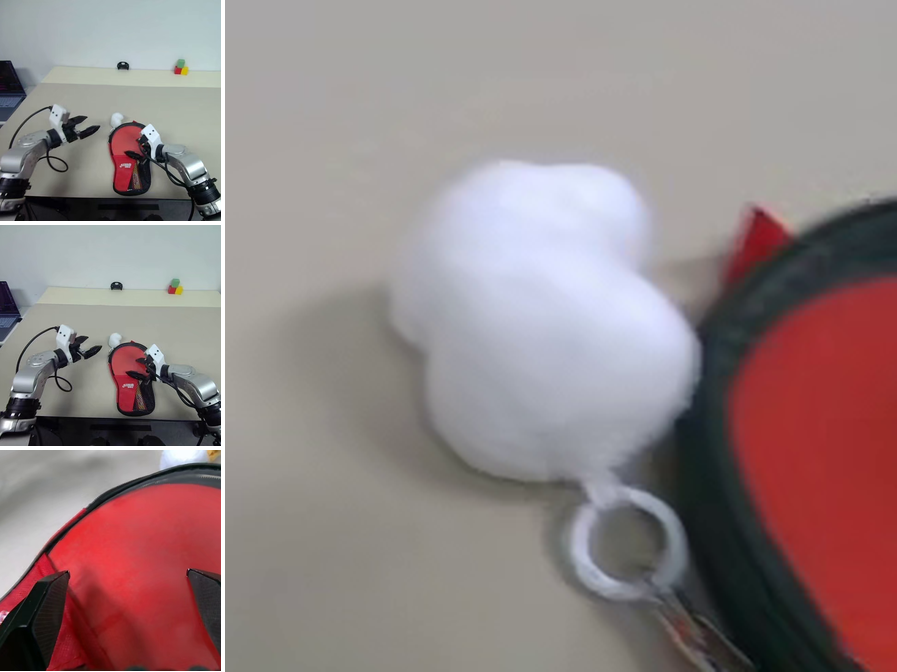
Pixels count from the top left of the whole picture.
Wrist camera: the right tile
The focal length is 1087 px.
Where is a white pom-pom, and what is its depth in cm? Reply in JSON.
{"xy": [539, 320], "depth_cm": 19.2}
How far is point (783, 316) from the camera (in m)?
0.234
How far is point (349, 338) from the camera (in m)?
0.223
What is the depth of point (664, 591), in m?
0.190
